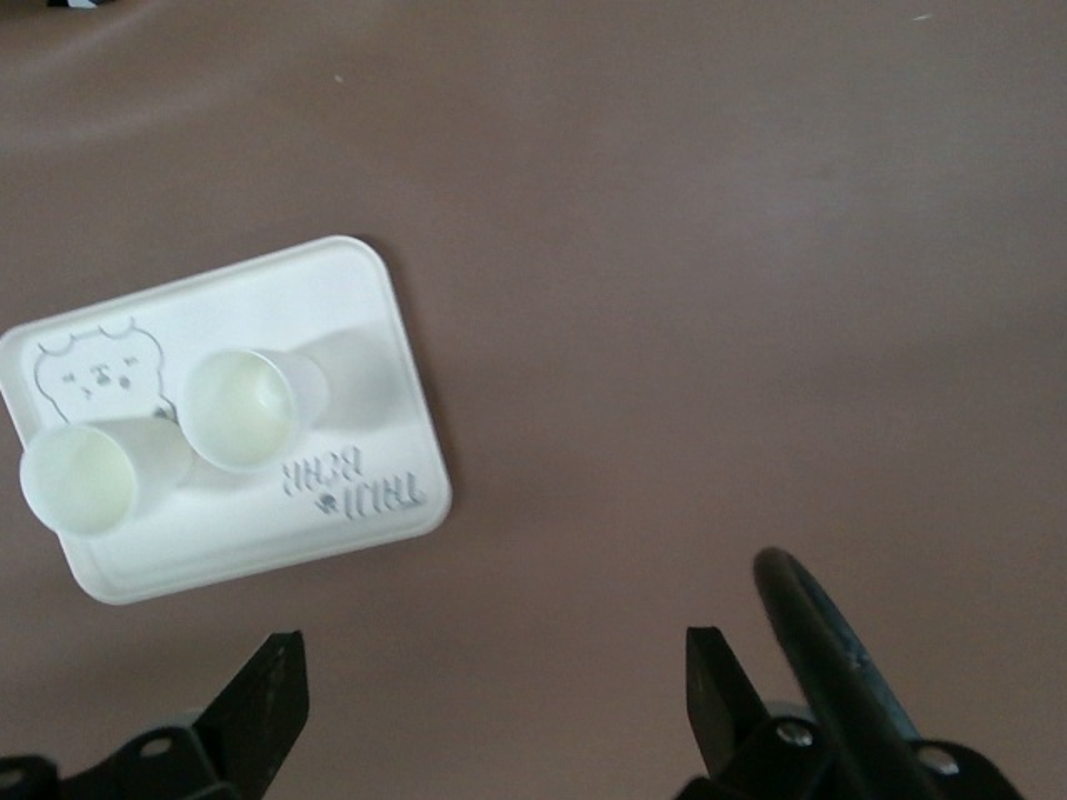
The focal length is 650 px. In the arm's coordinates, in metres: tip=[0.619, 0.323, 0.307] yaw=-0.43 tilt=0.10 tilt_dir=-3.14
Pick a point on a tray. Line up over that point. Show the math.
Tray: at (364, 482)
Spot straight below the gripper: (556, 418)
Offset right in the image ≈ -0.144 m
Offset up in the image ≈ -0.048 m
Image right, in the arm's axes = (cos(yaw), sin(yaw)) = (cos(-0.43), sin(-0.43)) = (0.909, -0.417)
Image up, in the arm's axes = (-sin(yaw), cos(yaw)) = (0.417, 0.909)
Move = offset right * image right + offset up * image up = -0.144 * (0.909, -0.417) + (-0.048) * (0.417, 0.909) = (-0.151, 0.016) m
New position = tip + move = (0.619, 0.323) + (-0.151, 0.016) = (0.468, 0.339) m
Distance to move = sqrt((-0.151)^2 + 0.016^2) = 0.152 m
Lined up to begin with (within 0.02 m)? 0.152 >= 0.02, so no
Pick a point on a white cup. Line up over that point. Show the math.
White cup: at (90, 475)
Spot straight below the gripper: (556, 418)
Offset right in the image ≈ -0.303 m
Offset up in the image ≈ -0.025 m
Image right, in the arm's axes = (cos(yaw), sin(yaw)) = (cos(-0.43), sin(-0.43)) = (0.909, -0.417)
Image up, in the arm's axes = (-sin(yaw), cos(yaw)) = (0.417, 0.909)
Move = offset right * image right + offset up * image up = -0.303 * (0.909, -0.417) + (-0.025) * (0.417, 0.909) = (-0.286, 0.104) m
New position = tip + move = (0.619, 0.323) + (-0.286, 0.104) = (0.333, 0.427) m
Distance to move = sqrt((-0.286)^2 + 0.104^2) = 0.304 m
Lined up to begin with (within 0.02 m)? 0.304 >= 0.02, so no
